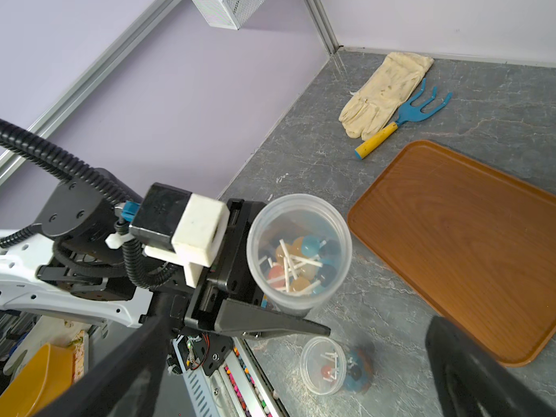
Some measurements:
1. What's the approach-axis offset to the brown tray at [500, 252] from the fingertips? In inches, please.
9.3 in
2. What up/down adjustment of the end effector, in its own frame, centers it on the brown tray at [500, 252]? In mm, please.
down 164 mm
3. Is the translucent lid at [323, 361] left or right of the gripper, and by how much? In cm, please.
right 3.2 cm
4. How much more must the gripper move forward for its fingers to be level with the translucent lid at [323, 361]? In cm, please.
13.4 cm
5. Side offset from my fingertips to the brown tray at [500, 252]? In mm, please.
right 284 mm
